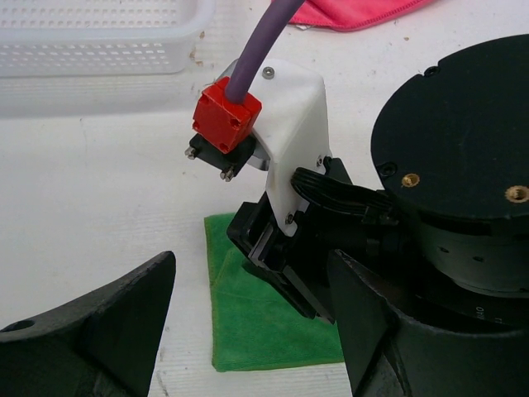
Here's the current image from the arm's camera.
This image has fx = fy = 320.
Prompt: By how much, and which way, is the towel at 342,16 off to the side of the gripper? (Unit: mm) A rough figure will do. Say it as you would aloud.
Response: right: one hundred millimetres

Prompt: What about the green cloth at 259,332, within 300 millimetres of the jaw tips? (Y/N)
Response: Y

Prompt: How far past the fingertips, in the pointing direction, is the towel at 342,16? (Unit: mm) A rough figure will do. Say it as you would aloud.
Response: three hundred forty-nine millimetres

